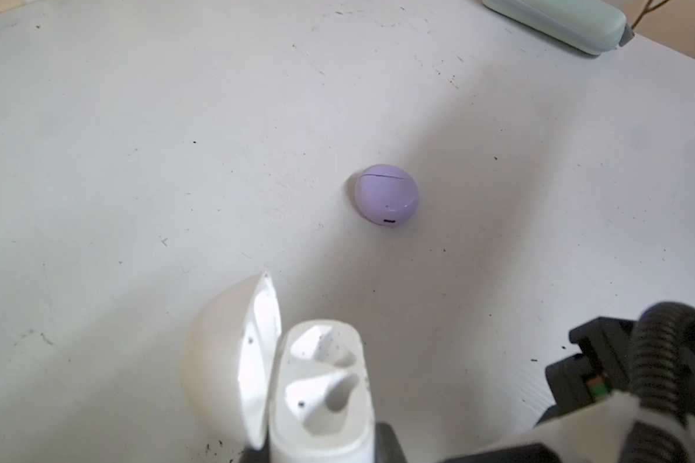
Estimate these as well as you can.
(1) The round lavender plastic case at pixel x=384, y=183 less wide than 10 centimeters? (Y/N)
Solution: Y
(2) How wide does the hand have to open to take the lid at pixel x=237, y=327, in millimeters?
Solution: Roughly 19 millimeters.
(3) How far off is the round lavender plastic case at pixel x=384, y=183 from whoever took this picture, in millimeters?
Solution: The round lavender plastic case at pixel x=384, y=183 sits about 294 millimeters away.
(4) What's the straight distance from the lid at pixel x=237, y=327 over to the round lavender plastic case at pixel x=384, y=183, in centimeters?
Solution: ~22.5 centimeters
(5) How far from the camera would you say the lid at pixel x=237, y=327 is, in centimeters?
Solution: Around 8.4 centimeters.
